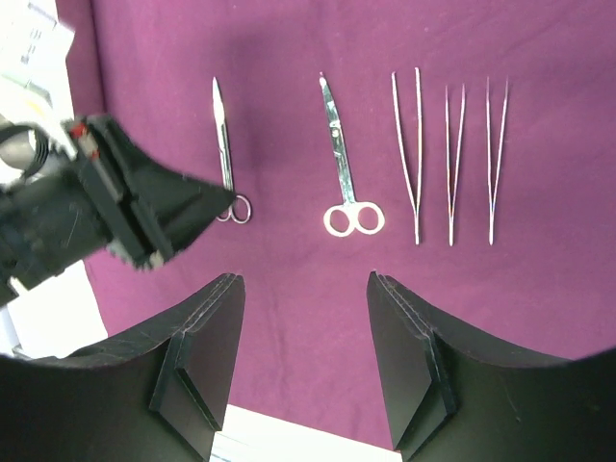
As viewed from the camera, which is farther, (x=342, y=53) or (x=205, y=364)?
(x=342, y=53)

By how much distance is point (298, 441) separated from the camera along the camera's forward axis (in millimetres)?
453

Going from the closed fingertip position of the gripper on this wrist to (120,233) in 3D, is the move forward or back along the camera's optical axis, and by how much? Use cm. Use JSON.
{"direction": "forward", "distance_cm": 8.1}

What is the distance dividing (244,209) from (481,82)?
0.23 m

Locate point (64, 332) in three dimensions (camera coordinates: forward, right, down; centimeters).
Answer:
(61.0, -39.2, 16.7)

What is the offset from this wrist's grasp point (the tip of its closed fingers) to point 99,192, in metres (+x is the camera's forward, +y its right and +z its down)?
(0.071, -0.118, -0.040)

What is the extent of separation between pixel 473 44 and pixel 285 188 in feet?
0.60

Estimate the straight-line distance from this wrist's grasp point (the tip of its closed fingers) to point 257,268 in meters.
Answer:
0.25

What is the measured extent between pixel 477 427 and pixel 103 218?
230 mm

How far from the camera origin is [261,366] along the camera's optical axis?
0.44 metres

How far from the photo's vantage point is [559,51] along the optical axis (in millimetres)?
232

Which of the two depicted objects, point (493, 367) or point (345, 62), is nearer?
point (493, 367)

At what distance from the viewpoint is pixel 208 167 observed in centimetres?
37.8

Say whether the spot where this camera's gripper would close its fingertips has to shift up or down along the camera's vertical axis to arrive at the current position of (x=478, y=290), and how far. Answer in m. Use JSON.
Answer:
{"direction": "down", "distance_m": 0.029}

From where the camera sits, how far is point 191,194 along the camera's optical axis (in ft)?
0.90

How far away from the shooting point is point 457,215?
0.29 meters

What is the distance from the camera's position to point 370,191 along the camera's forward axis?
31.3 centimetres

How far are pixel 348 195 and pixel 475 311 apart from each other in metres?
0.14

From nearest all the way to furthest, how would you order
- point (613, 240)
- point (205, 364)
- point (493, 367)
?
point (493, 367)
point (205, 364)
point (613, 240)

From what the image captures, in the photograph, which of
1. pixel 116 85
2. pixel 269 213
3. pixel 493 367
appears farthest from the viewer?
pixel 116 85

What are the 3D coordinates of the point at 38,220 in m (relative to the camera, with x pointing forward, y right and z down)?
(0.209, -0.150, -0.005)

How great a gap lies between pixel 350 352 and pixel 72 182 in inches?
11.06

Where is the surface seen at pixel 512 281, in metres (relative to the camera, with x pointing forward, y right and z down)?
(0.287, 0.157, 0.039)

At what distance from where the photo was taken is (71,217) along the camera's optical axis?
8.63 inches

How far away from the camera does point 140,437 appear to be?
0.209 feet

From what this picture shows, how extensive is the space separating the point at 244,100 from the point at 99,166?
157 mm

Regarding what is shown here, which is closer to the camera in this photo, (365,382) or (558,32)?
(558,32)
